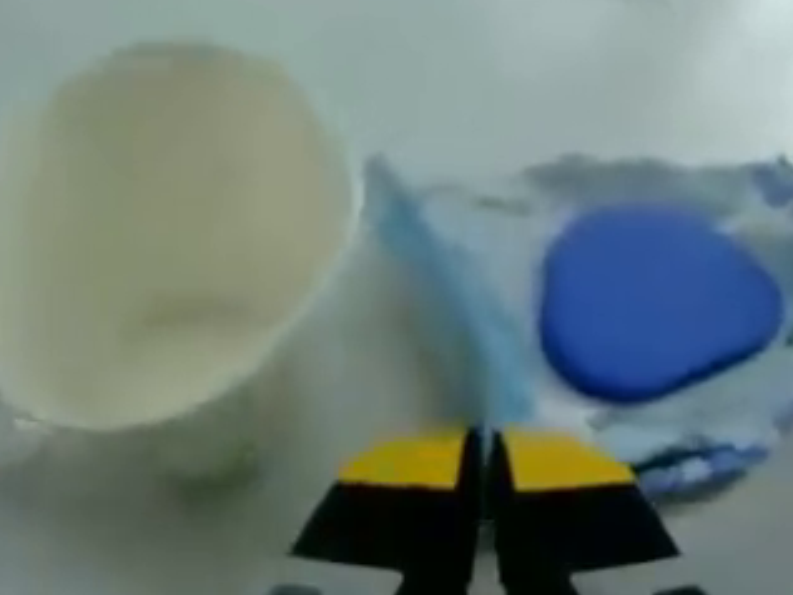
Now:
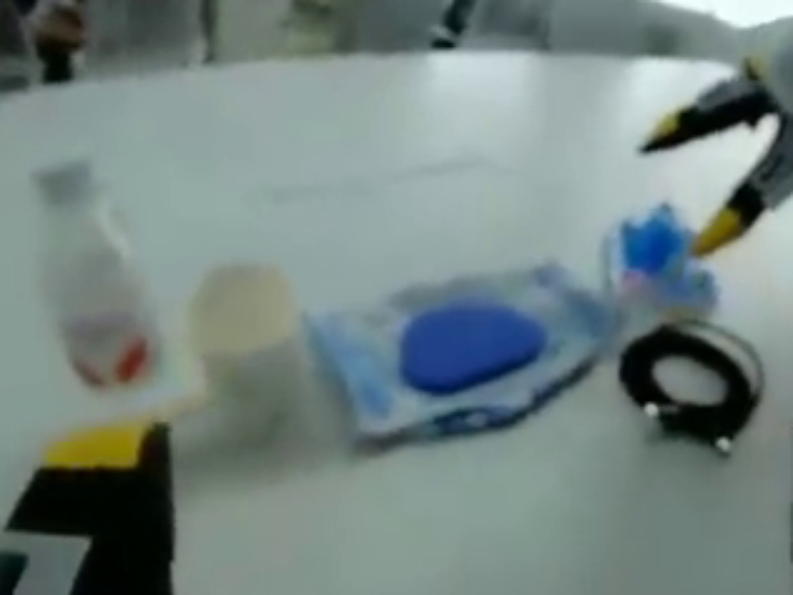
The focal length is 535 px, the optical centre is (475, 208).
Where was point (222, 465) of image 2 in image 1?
[113, 515]
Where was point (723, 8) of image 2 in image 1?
out of view
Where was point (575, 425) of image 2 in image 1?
out of view
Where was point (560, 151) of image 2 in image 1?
[739, 12]
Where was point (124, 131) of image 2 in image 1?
out of view
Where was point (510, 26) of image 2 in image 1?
out of view
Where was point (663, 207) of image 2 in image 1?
out of view
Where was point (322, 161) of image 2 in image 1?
out of view
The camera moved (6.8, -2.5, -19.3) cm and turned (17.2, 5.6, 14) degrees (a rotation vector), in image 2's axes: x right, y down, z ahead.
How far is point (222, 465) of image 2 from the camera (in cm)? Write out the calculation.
In image 1: (113, 515)
Lens distortion: too large to triangulate
Estimated depth ≈ 24.8 cm
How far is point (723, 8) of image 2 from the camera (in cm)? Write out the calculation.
In image 1: out of view, so can't triangulate
Estimated depth ≈ 237.4 cm
